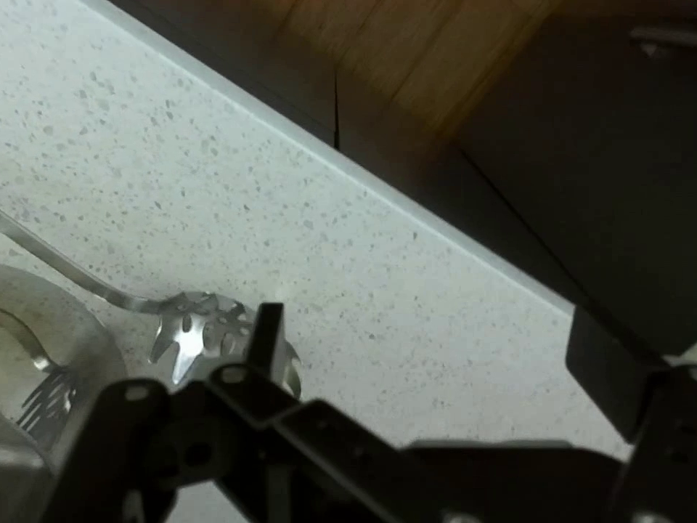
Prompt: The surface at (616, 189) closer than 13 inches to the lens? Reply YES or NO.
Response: NO

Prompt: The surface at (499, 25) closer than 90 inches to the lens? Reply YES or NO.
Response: YES

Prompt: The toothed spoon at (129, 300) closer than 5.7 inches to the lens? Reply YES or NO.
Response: NO

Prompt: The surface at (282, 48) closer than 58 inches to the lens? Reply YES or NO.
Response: YES

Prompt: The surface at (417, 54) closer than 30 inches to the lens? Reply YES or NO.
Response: NO

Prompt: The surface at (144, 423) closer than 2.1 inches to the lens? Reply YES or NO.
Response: NO

